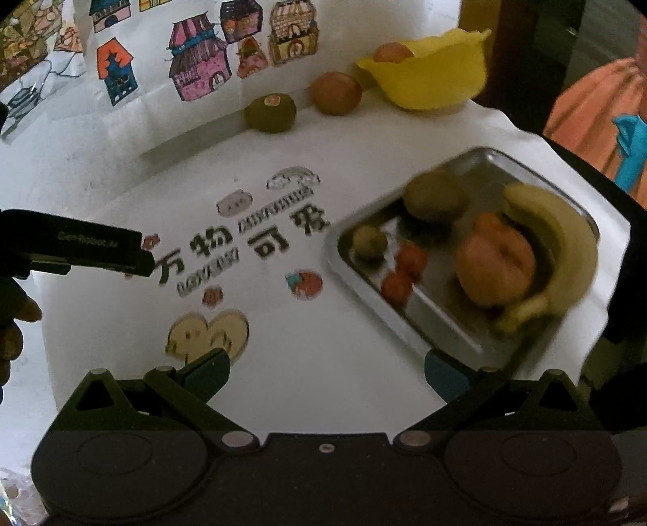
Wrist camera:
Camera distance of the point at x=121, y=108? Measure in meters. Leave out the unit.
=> 0.248
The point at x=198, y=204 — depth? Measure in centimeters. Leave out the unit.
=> 30.5
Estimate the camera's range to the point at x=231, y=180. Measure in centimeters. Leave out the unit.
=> 32.6
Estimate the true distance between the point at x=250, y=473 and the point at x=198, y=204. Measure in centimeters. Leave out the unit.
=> 31.3
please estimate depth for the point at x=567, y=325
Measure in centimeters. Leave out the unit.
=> 21.6
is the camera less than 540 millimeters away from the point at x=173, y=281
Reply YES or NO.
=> YES
